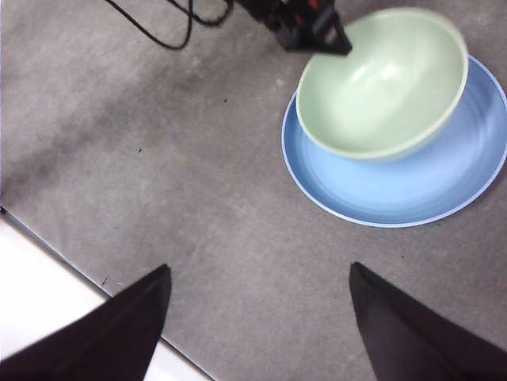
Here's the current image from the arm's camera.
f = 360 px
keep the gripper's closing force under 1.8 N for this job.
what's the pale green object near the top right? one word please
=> bowl
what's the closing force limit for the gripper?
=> 1.8 N
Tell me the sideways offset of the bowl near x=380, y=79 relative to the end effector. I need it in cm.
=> Around 11.6 cm to the right.
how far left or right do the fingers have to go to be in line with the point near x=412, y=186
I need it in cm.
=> Should be 13.9 cm to the right.
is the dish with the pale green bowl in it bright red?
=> no, that dish is blue.
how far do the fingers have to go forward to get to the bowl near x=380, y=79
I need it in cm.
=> I'd say 25.7 cm.
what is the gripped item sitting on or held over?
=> the blue plate
